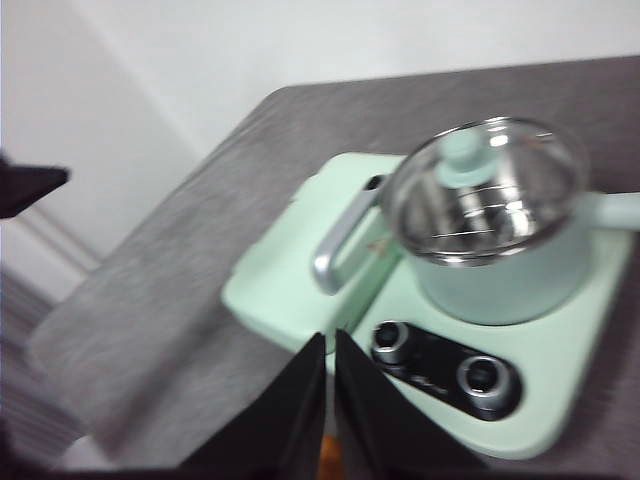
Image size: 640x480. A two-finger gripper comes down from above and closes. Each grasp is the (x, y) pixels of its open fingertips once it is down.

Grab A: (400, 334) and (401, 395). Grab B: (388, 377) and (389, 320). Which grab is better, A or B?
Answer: B

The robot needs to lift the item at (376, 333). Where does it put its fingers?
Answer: [[367, 332], [426, 358]]

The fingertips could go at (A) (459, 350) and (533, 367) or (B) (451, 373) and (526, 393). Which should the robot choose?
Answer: B

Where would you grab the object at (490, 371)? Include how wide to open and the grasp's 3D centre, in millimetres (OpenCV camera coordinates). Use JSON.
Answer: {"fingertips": [[452, 398], [525, 373]], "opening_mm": 56, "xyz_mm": [119, 110, 336]}

